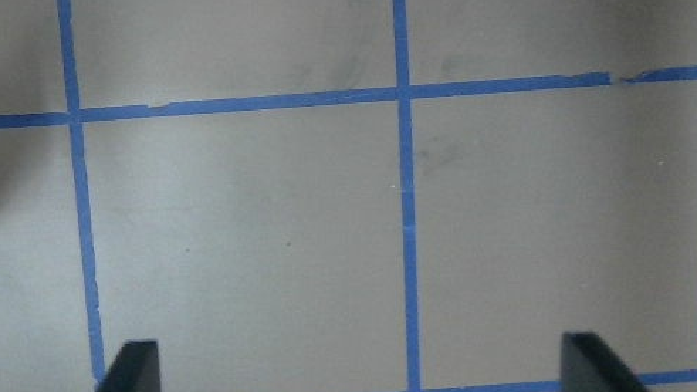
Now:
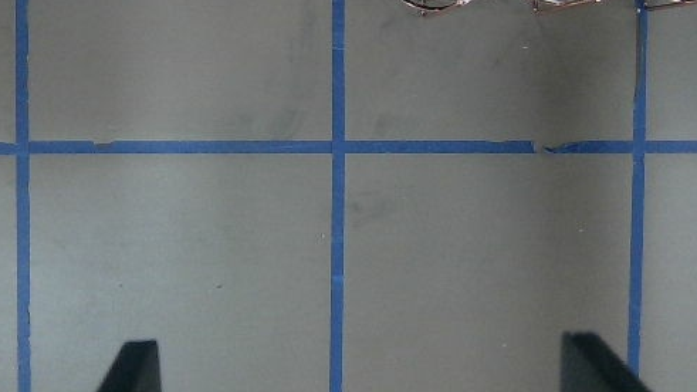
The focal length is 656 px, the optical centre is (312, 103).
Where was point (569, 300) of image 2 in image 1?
[652, 235]
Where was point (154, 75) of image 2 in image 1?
[204, 31]
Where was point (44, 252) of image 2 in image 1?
[106, 221]
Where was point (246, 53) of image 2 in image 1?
[300, 0]
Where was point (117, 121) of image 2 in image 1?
[169, 81]
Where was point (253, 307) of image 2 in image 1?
[325, 263]
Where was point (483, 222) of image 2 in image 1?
[559, 161]
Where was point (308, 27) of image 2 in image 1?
out of view
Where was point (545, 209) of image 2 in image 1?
[625, 143]
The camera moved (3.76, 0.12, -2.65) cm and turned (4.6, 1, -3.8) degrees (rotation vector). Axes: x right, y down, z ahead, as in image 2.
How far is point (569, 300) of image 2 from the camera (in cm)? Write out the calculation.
In image 1: (652, 235)
Lens distortion: small
Corrected for the turn = (652, 235) rotated by (-4.6, -1, 3.8) degrees = (633, 312)
Shift in x = 633 - 569 = 64 px
Pixels from centre = 633 - 312 = 321 px
Depth = (focal length · move right - pixels from centre · move ahead) / shift = (656 · 3.76 - 321 · (-2.65)) / 64 = (2466.56 - (-850.65)) / 64 = 3317.21 / 64 = 51.8 cm
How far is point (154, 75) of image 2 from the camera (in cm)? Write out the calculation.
In image 1: (204, 31)
Lens distortion: small
Corrected for the turn = (204, 31) rotated by (-4.6, -1, 3.8) degrees = (196, 76)
Shift in x = 196 - 154 = 42 px
Pixels from centre = 196 - 312 = -116 px
Depth = (focal length · move right - pixels from centre · move ahead) / shift = (656 · 3.76 - (-116) · (-2.65)) / 42 = (2466.56 - 307.4) / 42 = 2159.16 / 42 = 51.4 cm
